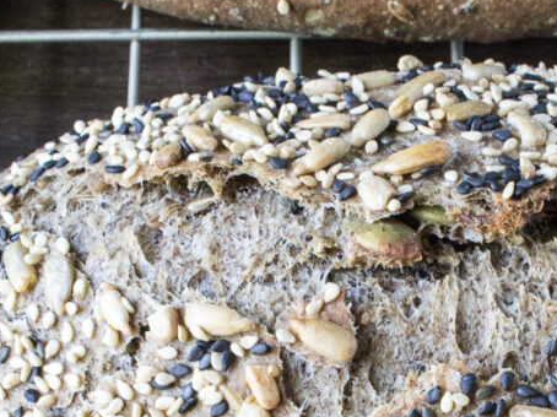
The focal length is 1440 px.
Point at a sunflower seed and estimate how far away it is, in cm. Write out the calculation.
Pixel: (415, 157)
Opposite edges: (371, 169), (452, 147)
Size in pixels = √((452 − 371)² + (169 − 147)²) = 84 px
Physical size ≈ 1.3 cm
Depth = focal length × physical size ÷ size in pixels = 1440 × 1.3 ÷ 84 = 22.3 cm
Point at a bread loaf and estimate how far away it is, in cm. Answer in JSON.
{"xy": [418, 390], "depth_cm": 21.3}
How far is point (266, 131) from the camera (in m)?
0.23
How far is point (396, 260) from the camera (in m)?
0.22
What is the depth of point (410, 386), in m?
0.21
